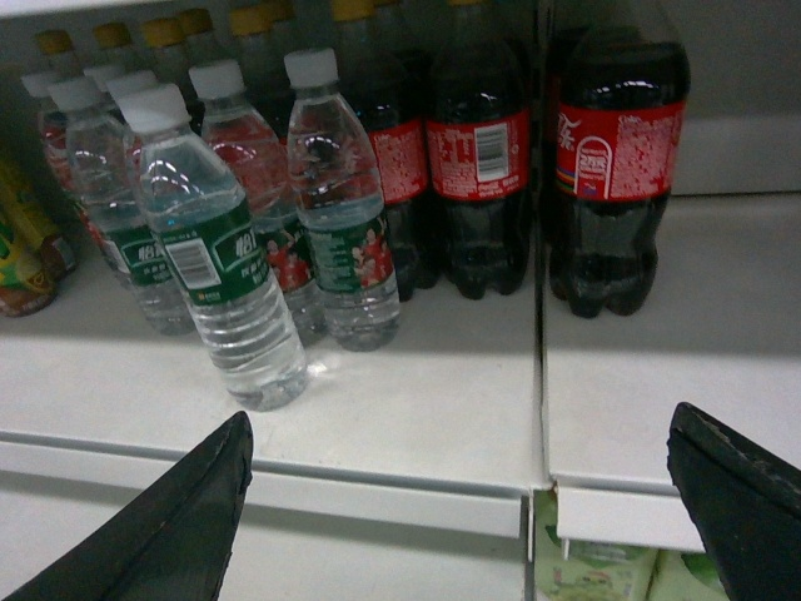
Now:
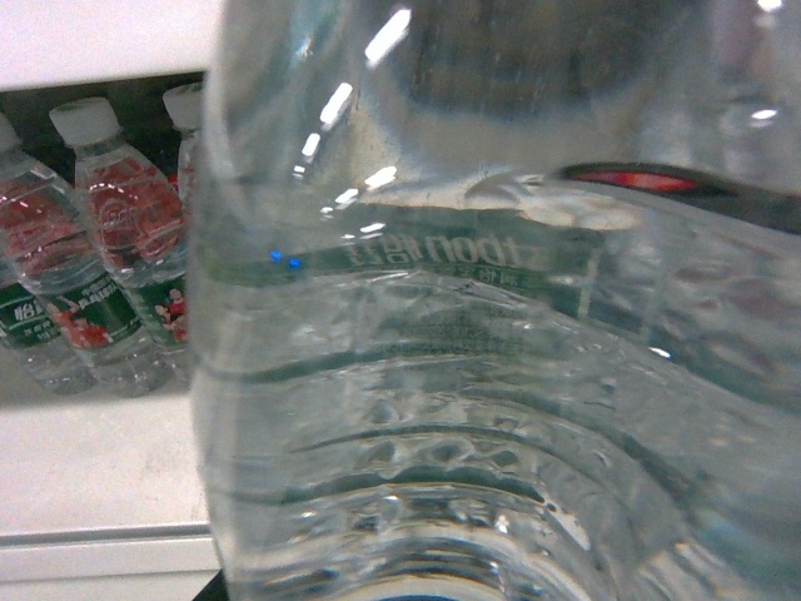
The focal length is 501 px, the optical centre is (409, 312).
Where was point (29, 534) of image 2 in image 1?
[126, 444]
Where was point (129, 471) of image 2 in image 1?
[213, 406]
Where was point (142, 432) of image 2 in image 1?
hidden
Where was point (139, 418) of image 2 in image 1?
hidden
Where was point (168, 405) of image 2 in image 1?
hidden
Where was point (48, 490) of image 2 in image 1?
[145, 411]
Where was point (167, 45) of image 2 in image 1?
out of view
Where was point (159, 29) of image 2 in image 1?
out of view
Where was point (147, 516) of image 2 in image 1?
hidden
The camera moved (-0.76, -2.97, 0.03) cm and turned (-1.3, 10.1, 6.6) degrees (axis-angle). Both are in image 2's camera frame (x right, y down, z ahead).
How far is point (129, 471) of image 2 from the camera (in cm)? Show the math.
Match in image 1: (213, 406)
Lens distortion: small
With the camera's turn undone = (213, 406) rotated by (1.3, -10.1, -6.6) degrees = (117, 431)
Shift in y = 431 - 471 = -40 px
Pixels from centre = 431 - 312 = 119 px
Depth = (focal length · move down - pixels from centre · move ahead) / shift = (501 · (-2.97) - 119 · 0.03) / (-40) = (-1487.97 - 3.57) / (-40) = -1491.54 / (-40) = 37.3 cm
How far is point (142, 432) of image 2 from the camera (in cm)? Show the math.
Match in image 1: hidden, so can't triangulate
Estimated depth ≈ 39.1 cm
